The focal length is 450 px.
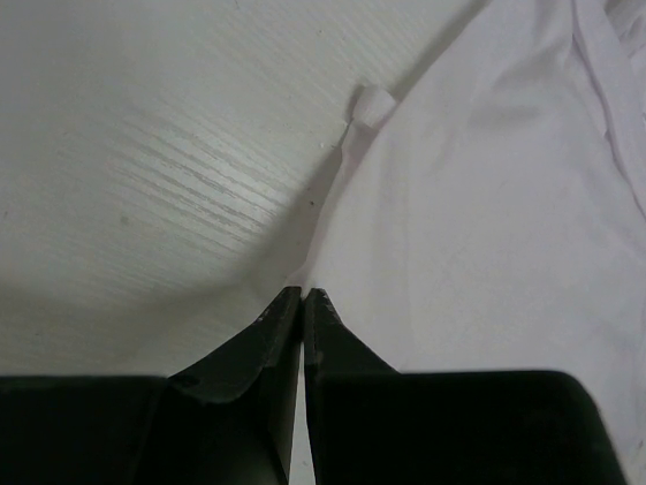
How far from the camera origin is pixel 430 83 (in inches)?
7.84

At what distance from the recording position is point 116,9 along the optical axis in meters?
0.128

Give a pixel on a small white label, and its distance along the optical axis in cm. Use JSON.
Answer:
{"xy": [371, 104], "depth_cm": 18.2}

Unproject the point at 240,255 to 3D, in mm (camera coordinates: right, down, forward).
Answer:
(-29, 4, 157)

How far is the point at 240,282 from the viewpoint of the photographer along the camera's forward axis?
6.23 inches

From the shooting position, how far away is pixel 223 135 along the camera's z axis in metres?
0.150

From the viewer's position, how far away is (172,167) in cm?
14.1

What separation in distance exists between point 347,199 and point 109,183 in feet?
0.283

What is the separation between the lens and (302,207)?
0.557 ft

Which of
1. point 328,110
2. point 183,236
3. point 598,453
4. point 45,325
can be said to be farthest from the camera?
point 328,110

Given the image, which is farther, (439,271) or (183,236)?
(439,271)

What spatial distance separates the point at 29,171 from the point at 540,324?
26.8cm

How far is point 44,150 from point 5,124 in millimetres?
10

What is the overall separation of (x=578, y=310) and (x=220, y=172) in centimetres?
25.7

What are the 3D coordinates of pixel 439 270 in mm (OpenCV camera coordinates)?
(56, 13, 215)

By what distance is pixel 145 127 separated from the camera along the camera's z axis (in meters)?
0.135

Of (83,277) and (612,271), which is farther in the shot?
(612,271)

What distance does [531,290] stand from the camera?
26.2 cm
